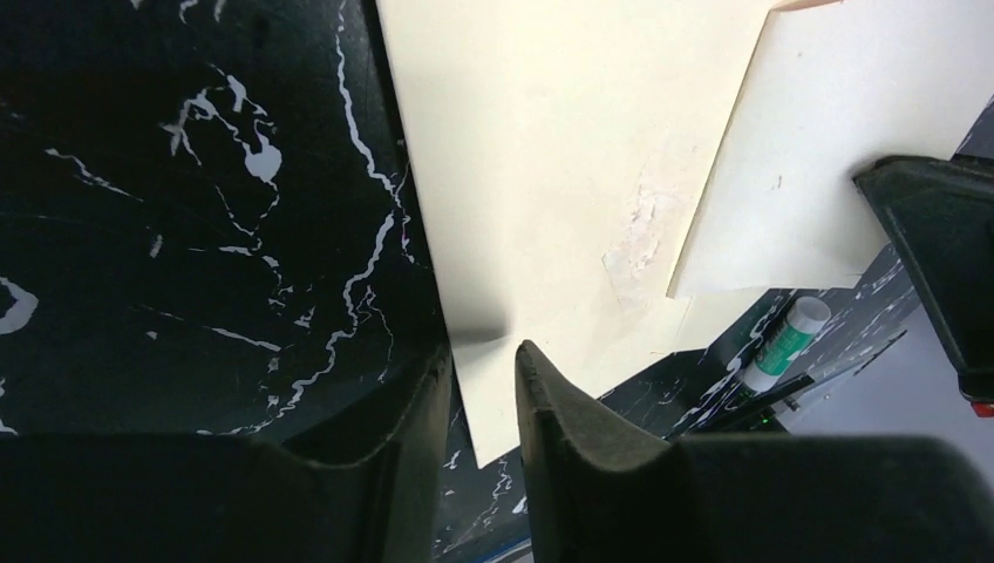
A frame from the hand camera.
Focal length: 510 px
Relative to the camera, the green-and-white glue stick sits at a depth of 0.294 metres.
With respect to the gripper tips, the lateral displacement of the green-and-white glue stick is 0.191 metres right.
